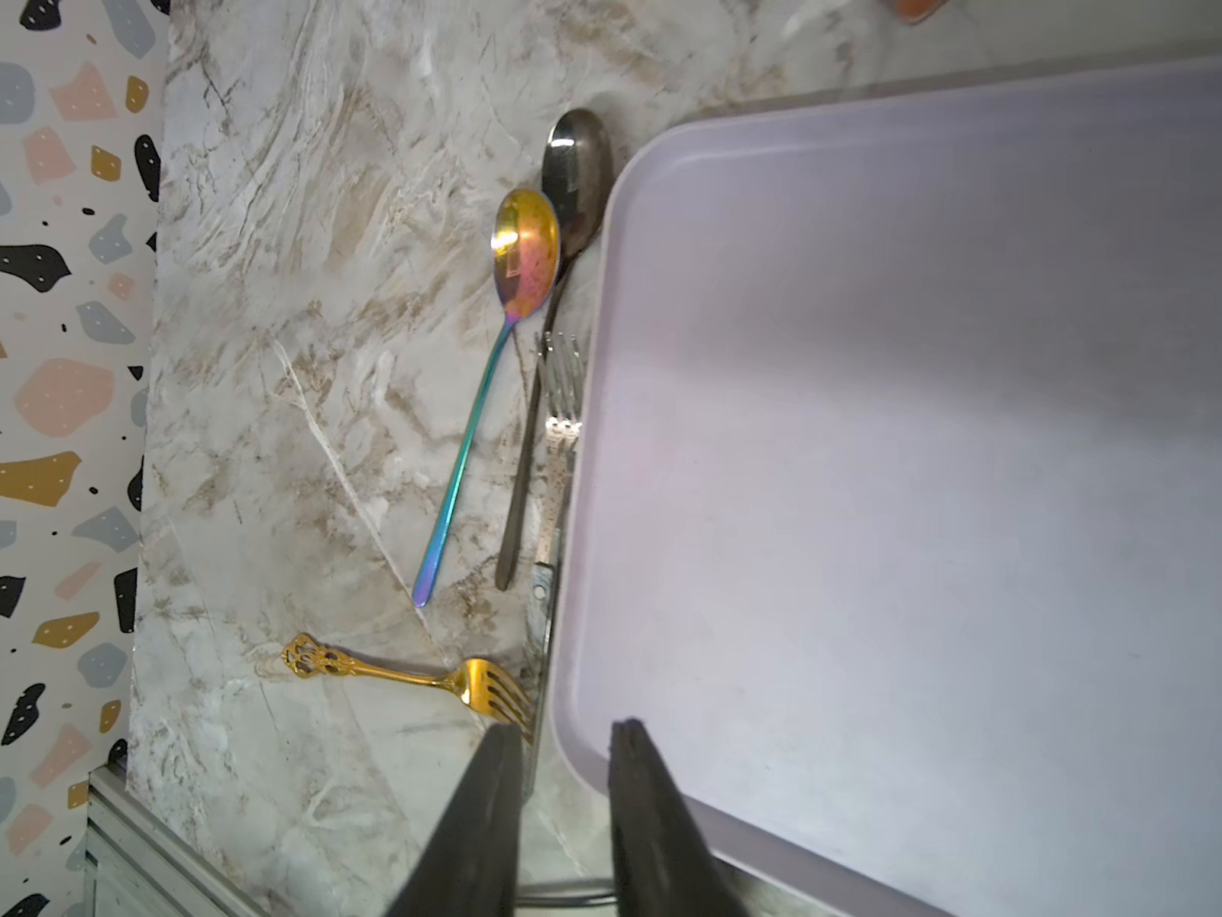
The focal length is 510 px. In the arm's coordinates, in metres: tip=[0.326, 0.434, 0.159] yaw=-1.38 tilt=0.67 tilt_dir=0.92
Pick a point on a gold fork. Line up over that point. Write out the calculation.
Gold fork: pixel (479, 679)
Where the gripper would land: (721, 593)
Offset right in the picture ≈ -0.123 m
Offset up in the picture ≈ -0.055 m
Picture right, in the arm's axes = (cos(yaw), sin(yaw)) = (cos(-1.38), sin(-1.38)) = (0.190, -0.982)
Picture up, in the arm's axes = (-sin(yaw), cos(yaw)) = (0.982, 0.190)
Move = offset right * picture right + offset up * picture up = -0.123 * (0.190, -0.982) + (-0.055) * (0.982, 0.190) = (-0.077, 0.110) m
Goal = tip + move = (0.326, 0.434) + (-0.077, 0.110) = (0.249, 0.544) m
Distance to move = sqrt((-0.077)^2 + 0.110^2) = 0.134 m
Lined up already (within 0.02 m)? 0.134 >= 0.02, so no
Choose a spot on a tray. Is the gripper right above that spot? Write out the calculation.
Tray: pixel (937, 590)
Where the gripper would land: (721, 593)
Offset right in the picture ≈ 0.074 m
Offset up in the picture ≈ 0.008 m
Picture right, in the arm's axes = (cos(yaw), sin(yaw)) = (cos(-1.38), sin(-1.38)) = (0.190, -0.982)
Picture up, in the arm's axes = (-sin(yaw), cos(yaw)) = (0.982, 0.190)
Move = offset right * picture right + offset up * picture up = 0.074 * (0.190, -0.982) + 0.008 * (0.982, 0.190) = (0.022, -0.071) m
Goal = tip + move = (0.326, 0.434) + (0.022, -0.071) = (0.348, 0.363) m
Distance to move = sqrt(0.022^2 + (-0.071)^2) = 0.074 m
Lined up (within 0.02 m)? 0.074 >= 0.02, so no
